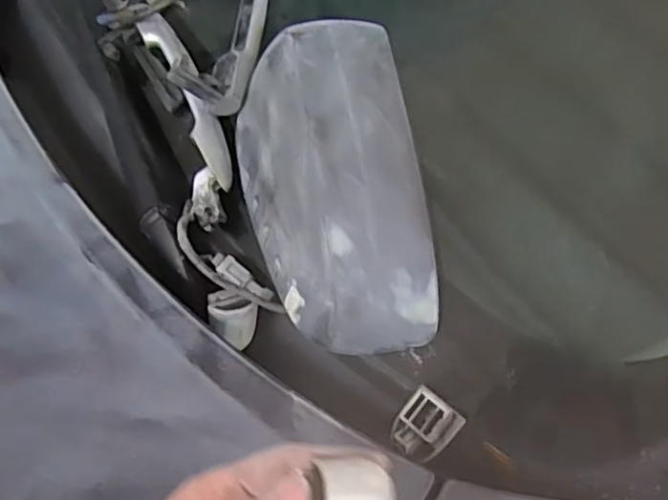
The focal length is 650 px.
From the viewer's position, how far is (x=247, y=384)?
392 millimetres

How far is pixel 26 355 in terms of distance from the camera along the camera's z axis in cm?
41.7

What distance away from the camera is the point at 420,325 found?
1.387 ft

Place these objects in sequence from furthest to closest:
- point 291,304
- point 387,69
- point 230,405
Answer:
point 387,69
point 291,304
point 230,405

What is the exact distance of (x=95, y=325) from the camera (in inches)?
16.55

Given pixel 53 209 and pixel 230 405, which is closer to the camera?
pixel 230 405

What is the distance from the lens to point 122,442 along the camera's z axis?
380 millimetres

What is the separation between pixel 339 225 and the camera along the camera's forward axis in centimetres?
40.9

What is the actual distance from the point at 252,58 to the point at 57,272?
214 millimetres

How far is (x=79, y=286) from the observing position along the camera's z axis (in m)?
0.433

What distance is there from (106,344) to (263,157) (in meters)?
0.165

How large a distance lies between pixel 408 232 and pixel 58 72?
15.78 inches

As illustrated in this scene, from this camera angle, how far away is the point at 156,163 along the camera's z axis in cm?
50.7

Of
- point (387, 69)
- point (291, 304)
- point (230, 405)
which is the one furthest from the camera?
point (387, 69)

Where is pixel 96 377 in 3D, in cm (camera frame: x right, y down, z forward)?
(-14.9, 8.0, 40.4)

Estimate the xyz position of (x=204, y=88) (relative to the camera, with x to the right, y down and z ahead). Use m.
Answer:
(-0.097, -0.121, 0.482)

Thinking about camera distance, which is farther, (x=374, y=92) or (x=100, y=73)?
(x=100, y=73)

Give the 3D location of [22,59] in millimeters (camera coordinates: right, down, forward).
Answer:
(-309, -189, 641)

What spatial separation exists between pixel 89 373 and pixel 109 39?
1.013ft

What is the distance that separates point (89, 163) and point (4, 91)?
0.291 ft

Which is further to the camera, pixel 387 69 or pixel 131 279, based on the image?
pixel 387 69

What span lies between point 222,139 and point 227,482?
0.286 m

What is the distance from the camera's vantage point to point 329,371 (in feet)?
1.524
